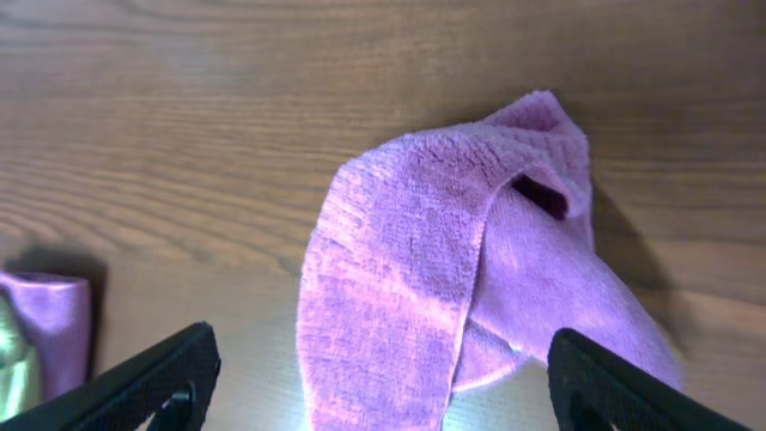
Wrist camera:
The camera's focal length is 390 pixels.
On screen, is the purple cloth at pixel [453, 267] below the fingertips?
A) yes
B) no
B)
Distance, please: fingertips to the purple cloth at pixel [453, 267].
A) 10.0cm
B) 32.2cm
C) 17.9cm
A)
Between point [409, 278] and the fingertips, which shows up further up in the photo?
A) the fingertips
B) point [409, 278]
B)
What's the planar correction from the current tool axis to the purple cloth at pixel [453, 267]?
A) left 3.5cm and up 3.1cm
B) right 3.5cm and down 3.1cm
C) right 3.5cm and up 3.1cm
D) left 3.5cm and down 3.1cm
B)
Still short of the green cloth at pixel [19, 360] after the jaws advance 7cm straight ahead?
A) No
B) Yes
B)
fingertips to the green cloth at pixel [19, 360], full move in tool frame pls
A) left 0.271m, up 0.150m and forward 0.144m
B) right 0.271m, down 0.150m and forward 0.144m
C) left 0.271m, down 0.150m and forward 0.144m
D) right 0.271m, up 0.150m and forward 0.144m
C)
